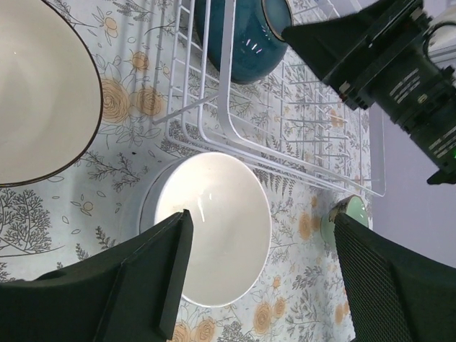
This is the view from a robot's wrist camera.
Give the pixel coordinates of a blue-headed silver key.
Not visible.
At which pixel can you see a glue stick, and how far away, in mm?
Not in frame.
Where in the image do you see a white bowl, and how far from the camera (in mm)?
(210, 227), 295 mm
